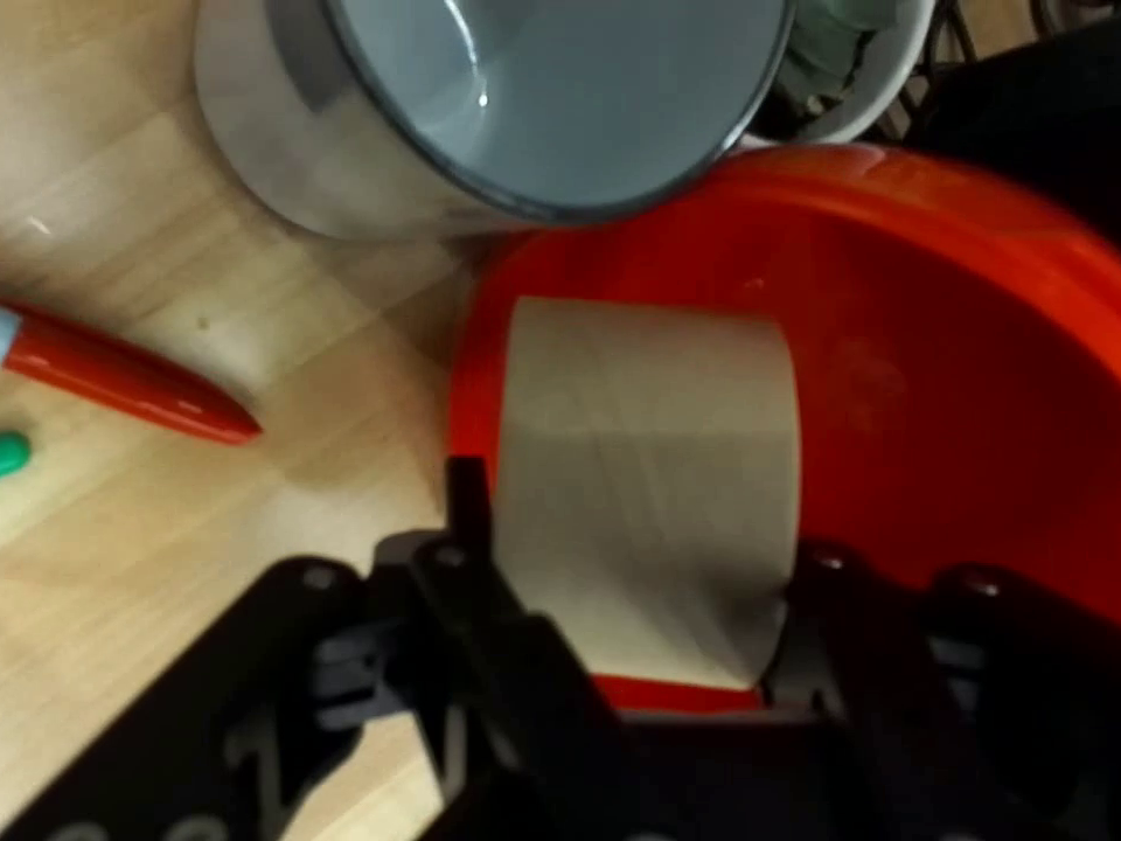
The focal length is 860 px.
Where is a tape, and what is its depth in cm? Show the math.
Pixel: (646, 480)
Opposite edges: (628, 679), (665, 309)
Span in the image = √((665 - 628)² + (679 - 309)²) = 372 px
True span ≈ 5.9 cm
Depth = focal length · true span / span in the image = 860 · 5.9 / 372 = 13.6 cm
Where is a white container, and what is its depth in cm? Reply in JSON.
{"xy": [891, 71], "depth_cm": 20.2}
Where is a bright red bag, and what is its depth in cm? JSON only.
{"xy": [949, 351], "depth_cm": 17.7}
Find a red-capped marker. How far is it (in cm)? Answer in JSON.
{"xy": [130, 379], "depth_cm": 17.6}
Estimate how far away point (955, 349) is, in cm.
17.7
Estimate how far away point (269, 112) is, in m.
0.14
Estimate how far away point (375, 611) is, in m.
0.12
